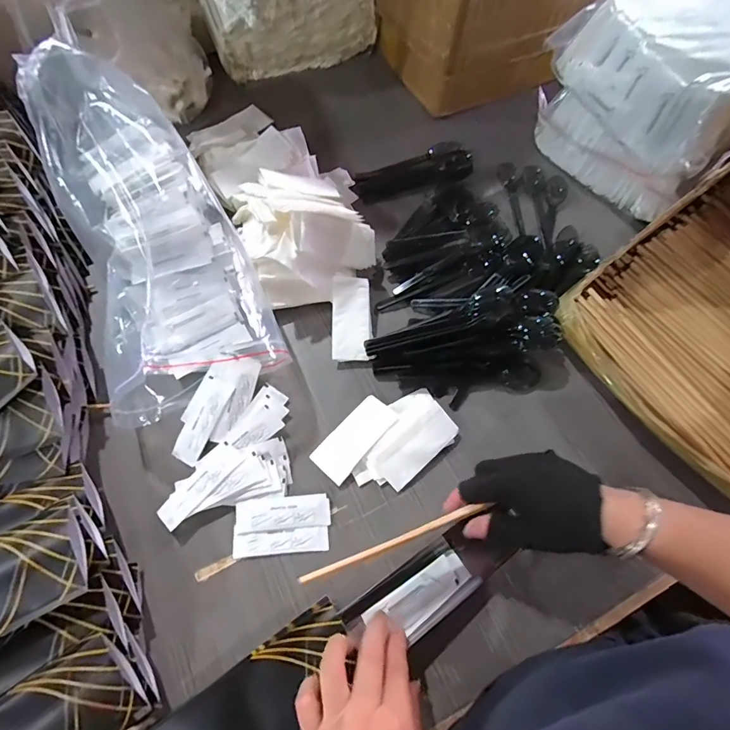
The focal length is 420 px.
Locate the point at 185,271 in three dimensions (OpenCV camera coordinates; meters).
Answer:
(-0.202, -0.105, 0.471)

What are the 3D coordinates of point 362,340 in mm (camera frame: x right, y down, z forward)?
(-3, -29, 487)

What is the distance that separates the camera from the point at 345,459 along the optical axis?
445mm

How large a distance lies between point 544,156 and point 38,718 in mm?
872

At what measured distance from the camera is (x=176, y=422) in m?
0.456

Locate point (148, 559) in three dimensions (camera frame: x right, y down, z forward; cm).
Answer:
(-20.7, 18.6, 40.1)

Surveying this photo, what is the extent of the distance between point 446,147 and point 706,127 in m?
0.305

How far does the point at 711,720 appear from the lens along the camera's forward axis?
0.201m

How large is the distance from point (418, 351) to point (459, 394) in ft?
0.222

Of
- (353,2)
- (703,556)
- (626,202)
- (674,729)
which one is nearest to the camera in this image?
(674,729)

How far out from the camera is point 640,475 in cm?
46.5

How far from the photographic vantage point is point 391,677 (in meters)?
0.308

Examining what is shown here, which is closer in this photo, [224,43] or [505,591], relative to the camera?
[505,591]

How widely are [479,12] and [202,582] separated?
0.740 m

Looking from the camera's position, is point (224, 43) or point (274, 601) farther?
point (224, 43)

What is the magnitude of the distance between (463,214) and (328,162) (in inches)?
9.15

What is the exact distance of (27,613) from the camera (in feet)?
1.102

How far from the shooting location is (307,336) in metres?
0.505

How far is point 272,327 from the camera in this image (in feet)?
1.409

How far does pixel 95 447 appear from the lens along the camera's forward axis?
445 millimetres

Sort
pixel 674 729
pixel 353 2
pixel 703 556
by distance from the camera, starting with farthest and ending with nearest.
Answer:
pixel 353 2, pixel 703 556, pixel 674 729

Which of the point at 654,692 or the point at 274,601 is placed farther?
the point at 274,601

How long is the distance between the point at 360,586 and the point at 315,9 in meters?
0.789
